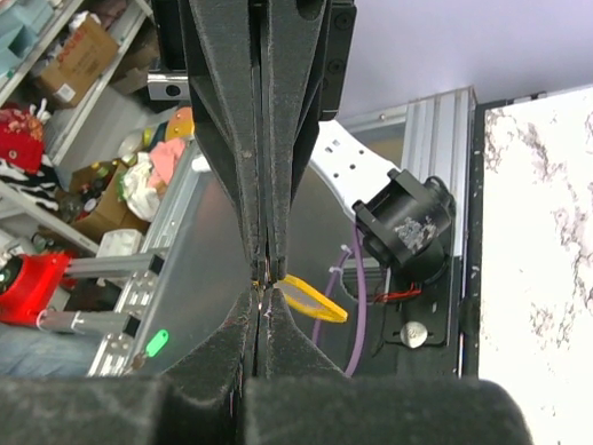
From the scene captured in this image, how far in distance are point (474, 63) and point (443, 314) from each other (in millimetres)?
359

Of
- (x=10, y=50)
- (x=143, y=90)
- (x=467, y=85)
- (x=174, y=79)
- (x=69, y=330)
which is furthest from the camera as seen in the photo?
(x=143, y=90)

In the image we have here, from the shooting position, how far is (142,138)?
8.223 ft

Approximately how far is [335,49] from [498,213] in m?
0.430

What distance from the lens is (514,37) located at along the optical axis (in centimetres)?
58.5

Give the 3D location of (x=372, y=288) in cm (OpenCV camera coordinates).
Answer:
(9.4, 8.2, 55.5)

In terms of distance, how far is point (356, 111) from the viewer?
757mm

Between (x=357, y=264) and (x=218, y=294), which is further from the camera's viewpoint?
(x=218, y=294)

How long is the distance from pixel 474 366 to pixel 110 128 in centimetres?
259.4

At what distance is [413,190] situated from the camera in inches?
16.93

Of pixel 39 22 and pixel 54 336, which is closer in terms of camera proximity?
pixel 54 336

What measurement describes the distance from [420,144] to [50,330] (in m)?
0.741

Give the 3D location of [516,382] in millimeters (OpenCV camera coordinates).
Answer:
(209, 152, 425)

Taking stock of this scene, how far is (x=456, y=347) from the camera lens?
470 millimetres

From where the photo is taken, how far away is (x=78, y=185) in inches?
83.62

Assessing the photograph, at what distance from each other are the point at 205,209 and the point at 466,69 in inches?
19.13

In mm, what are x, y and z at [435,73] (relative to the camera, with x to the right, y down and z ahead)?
(202, -216, 663)

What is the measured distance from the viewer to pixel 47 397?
0.032 m

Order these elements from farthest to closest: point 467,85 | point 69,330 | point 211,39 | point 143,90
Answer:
point 143,90
point 69,330
point 467,85
point 211,39

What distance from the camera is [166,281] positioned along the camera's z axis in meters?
0.765

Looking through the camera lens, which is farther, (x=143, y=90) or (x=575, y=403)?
(x=143, y=90)

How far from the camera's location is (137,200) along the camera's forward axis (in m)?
1.945

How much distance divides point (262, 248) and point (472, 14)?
1.841ft
